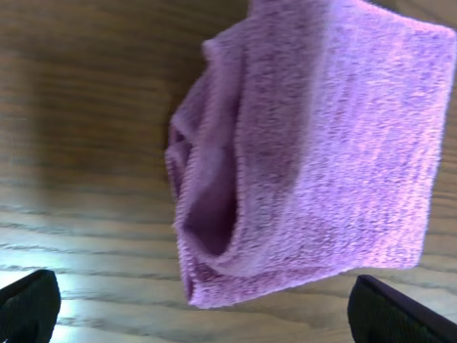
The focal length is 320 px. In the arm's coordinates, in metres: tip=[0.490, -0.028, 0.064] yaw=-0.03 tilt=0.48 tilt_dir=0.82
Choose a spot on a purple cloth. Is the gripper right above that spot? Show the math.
Purple cloth: at (350, 180)
Going straight down, the gripper lands at: (154, 228)
Error right in the image ≈ 0.091 m
Error up in the image ≈ 0.027 m
Image right, in the arm's axes = (cos(yaw), sin(yaw)) = (cos(-0.03), sin(-0.03)) = (1.000, -0.030)
Image up, in the arm's axes = (-sin(yaw), cos(yaw)) = (0.030, 1.000)
Move = error right * image right + error up * image up = 0.091 * (1.000, -0.030) + 0.027 * (0.030, 1.000) = (0.092, 0.024) m
Goal = tip + move = (0.490, -0.028) + (0.092, 0.024) = (0.582, -0.004) m
Length of the move = sqrt(0.092^2 + 0.024^2) = 0.095 m
Lined up (within 0.02 m)? 0.095 >= 0.02, so no
